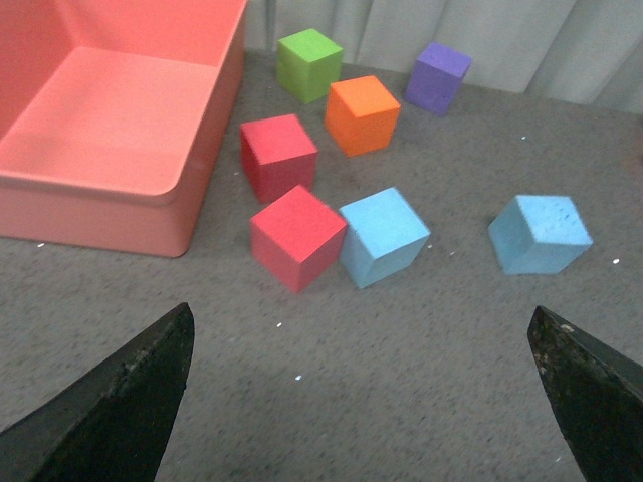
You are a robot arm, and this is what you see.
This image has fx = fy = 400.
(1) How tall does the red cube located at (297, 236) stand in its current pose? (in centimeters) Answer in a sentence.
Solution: In this pose, the height of the red cube located at (297, 236) is 6 cm.
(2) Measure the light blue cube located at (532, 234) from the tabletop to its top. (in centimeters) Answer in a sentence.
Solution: In this pose, the height of the light blue cube located at (532, 234) is 6 cm.
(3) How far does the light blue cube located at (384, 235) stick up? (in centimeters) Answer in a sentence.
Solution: As it sits, the light blue cube located at (384, 235) is 6 cm tall.
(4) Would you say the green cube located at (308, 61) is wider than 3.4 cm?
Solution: yes
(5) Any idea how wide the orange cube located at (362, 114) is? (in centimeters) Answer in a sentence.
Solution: A gripper closing on the orange cube located at (362, 114) needs an opening of about 10 cm.
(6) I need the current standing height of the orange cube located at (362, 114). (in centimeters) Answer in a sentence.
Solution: The orange cube located at (362, 114) rises 6 cm from the tabletop.
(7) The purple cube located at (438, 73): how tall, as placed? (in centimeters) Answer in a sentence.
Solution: As it sits, the purple cube located at (438, 73) is 6 cm tall.
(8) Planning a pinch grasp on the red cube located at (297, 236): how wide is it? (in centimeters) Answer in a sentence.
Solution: The red cube located at (297, 236) measures 8 cm across.
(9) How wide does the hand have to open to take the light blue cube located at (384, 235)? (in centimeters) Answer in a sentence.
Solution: The light blue cube located at (384, 235) is roughly 8 cm across.
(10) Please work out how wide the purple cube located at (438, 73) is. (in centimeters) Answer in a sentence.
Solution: A grasp on the purple cube located at (438, 73) requires a jaw opening of about 6 cm.
